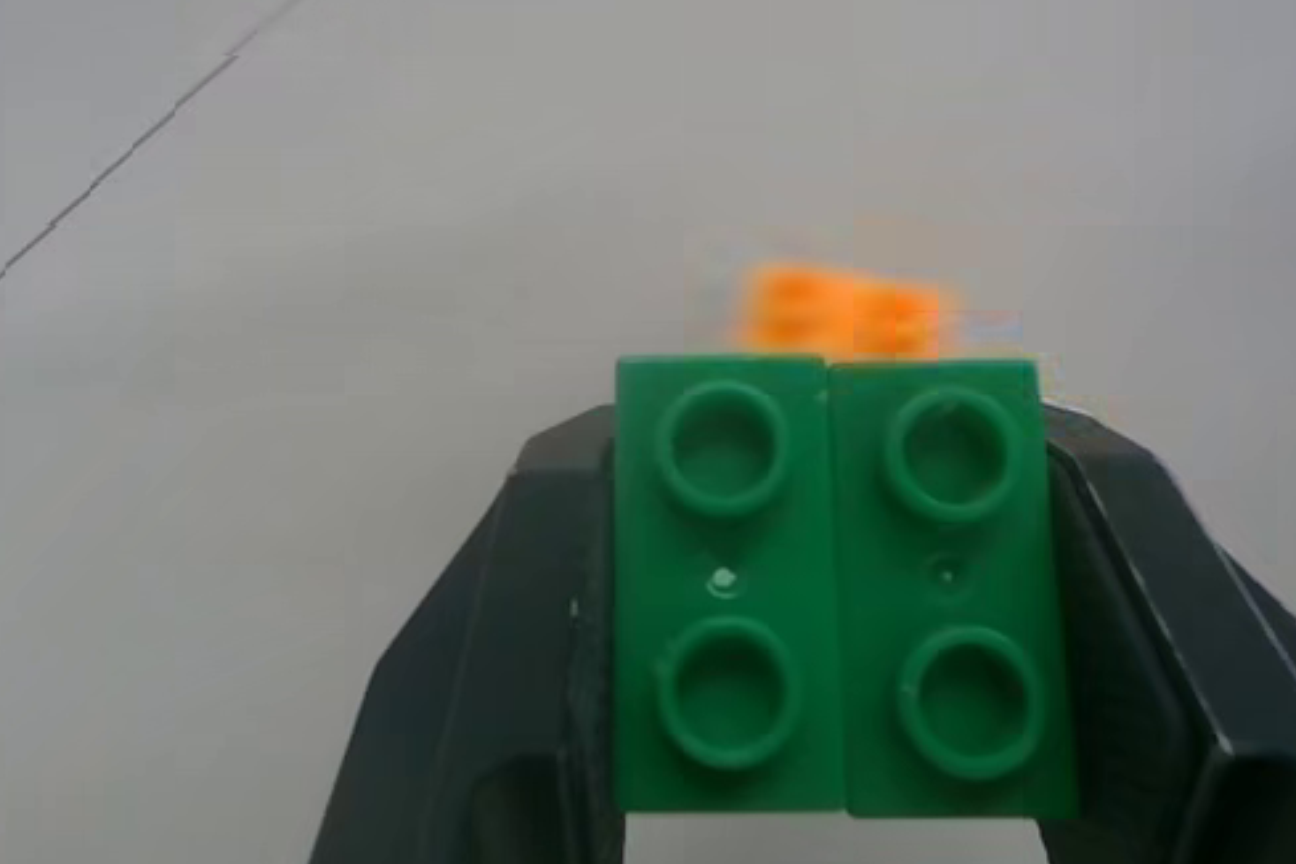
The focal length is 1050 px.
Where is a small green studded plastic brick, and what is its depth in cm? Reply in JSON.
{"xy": [727, 711], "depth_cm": 7.2}
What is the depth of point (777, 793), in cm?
7.1
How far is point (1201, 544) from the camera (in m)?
0.07
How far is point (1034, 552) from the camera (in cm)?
7.4
